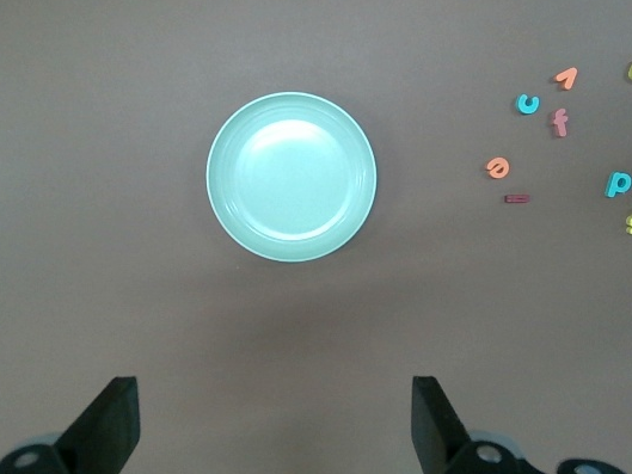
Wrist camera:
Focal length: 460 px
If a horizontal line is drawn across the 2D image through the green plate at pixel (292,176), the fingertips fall below it.
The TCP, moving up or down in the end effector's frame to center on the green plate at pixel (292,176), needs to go 2.8 inches up.
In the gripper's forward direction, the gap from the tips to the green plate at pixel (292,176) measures 15.8 inches.
